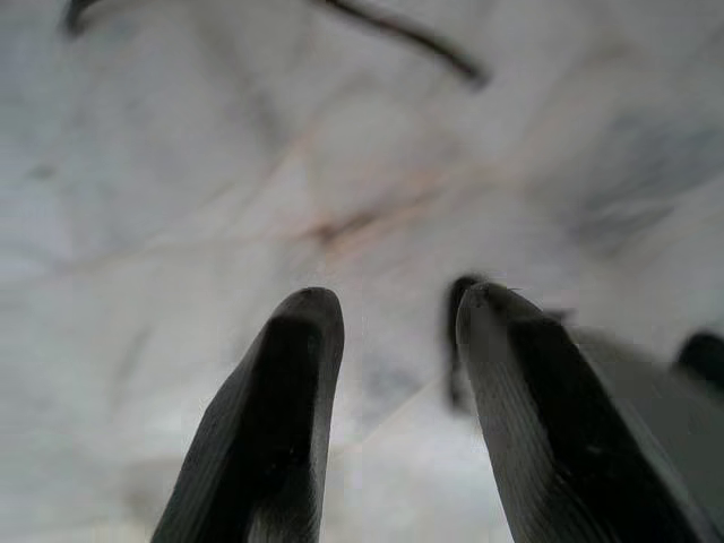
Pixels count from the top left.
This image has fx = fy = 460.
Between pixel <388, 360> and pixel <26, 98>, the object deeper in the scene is pixel <26, 98>.
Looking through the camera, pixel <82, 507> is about 31.2 inches away.
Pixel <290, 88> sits 29.2 inches from the camera.
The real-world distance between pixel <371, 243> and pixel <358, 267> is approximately 1.6 inches.
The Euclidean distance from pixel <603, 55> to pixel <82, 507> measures 46.8 inches.
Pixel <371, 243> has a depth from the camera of 26.5 inches.
